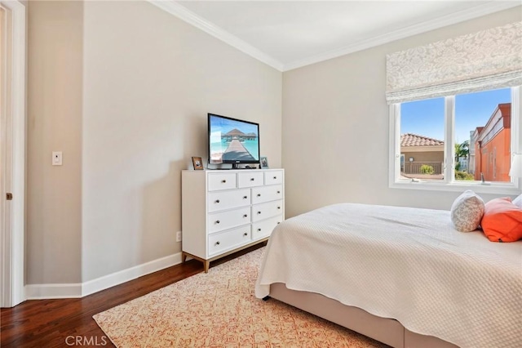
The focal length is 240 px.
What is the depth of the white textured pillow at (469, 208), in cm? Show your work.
Endpoints: (467, 190), (467, 232)
Actual span: about 27.9 cm
Span in the image = 232 - 190 = 42 px
Depth = focal length * actual span / span in the image = 240 * 27.9 / 42 = 159.4 cm
